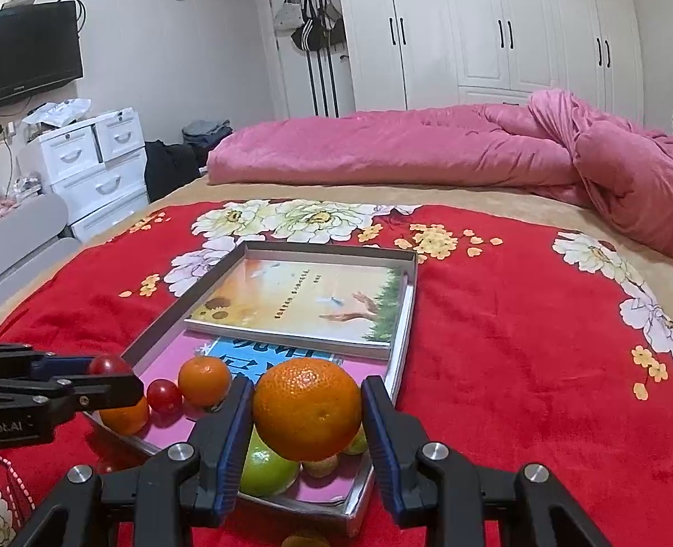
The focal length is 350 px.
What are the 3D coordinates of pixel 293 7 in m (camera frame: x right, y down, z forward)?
(-0.351, -2.588, 2.594)

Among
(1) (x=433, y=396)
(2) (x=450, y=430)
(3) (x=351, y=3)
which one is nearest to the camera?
(2) (x=450, y=430)

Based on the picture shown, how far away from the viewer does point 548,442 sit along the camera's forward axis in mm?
188

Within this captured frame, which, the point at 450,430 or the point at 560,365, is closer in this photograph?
the point at 450,430

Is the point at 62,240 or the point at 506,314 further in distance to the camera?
the point at 62,240

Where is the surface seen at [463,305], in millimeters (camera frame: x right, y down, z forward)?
(125, 30, 323)

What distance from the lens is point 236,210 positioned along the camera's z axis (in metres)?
0.594

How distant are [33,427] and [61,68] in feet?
6.146

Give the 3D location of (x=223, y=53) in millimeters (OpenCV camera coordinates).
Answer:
(-908, -1882, 2388)

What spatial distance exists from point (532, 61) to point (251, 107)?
96.24 inches

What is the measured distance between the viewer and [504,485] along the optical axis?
0.205 ft

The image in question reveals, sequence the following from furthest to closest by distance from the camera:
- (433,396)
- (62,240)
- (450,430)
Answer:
(62,240) > (433,396) > (450,430)

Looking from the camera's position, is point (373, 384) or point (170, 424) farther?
point (170, 424)

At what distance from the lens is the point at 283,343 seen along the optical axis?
299 millimetres

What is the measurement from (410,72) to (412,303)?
2.517 metres

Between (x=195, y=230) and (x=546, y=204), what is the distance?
0.655m

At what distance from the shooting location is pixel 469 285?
0.350 meters

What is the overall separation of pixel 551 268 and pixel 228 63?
9.916 ft

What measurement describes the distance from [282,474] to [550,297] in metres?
0.304

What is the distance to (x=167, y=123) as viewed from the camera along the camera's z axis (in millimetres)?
1998

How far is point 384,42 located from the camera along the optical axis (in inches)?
84.87

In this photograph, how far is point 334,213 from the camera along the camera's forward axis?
1.801ft

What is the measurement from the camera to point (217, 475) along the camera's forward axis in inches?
2.56
